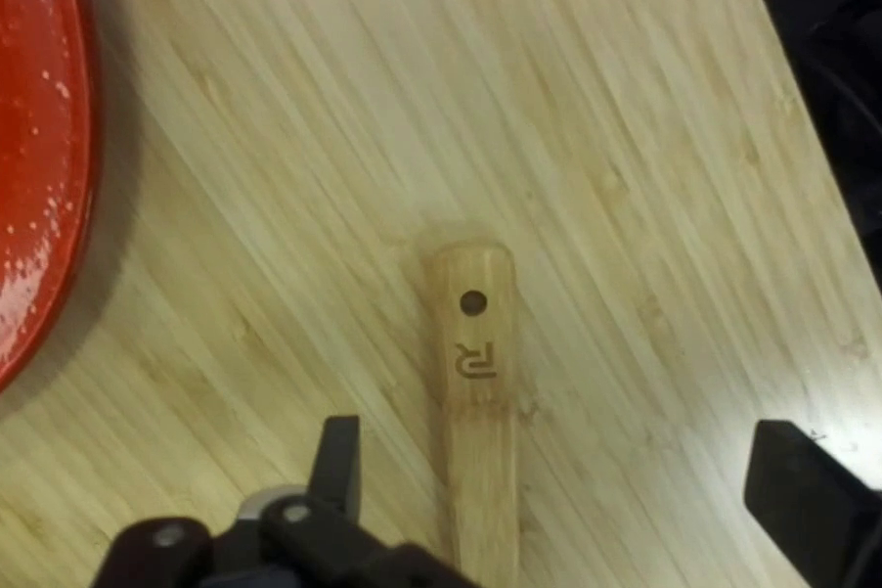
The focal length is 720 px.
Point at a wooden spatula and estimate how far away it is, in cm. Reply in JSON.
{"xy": [471, 265], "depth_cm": 20.8}
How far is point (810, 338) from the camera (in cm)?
22.2
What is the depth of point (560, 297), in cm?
22.1
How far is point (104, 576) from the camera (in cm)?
9.8
